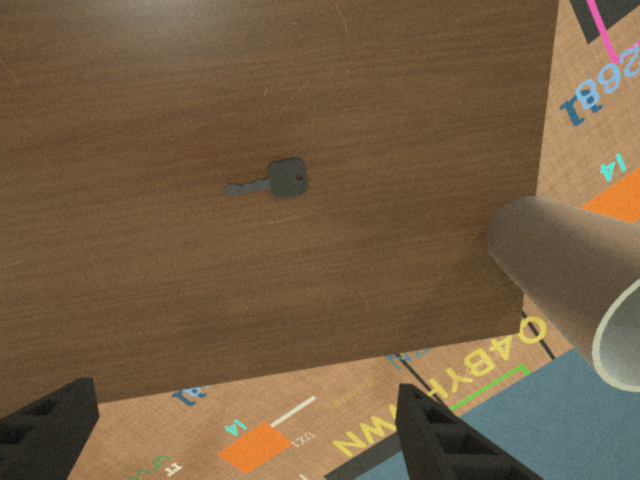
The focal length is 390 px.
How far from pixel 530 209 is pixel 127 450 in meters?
0.331

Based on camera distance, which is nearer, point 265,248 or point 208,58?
point 208,58

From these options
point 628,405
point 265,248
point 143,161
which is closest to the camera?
point 143,161

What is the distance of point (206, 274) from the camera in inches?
9.49

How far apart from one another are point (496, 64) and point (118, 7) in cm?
19.4

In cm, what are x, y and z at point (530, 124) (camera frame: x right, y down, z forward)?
(11.9, -6.6, 23.4)

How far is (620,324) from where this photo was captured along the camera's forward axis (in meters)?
0.214

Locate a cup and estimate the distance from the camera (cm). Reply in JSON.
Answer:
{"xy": [598, 276], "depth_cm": 17.2}

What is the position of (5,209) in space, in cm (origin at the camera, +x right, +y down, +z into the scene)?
(-17.8, -1.7, 20.6)

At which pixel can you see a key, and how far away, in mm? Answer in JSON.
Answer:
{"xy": [276, 180], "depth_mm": 221}

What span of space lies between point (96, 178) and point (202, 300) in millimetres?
96

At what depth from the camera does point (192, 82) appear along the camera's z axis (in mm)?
196

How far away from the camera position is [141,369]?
0.862ft

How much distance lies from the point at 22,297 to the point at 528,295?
296mm

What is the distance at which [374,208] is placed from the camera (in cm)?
24.1

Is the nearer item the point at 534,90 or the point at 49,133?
the point at 49,133

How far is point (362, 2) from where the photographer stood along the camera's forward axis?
0.195 m

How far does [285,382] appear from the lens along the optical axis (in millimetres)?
289

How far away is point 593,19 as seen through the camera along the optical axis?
219 mm
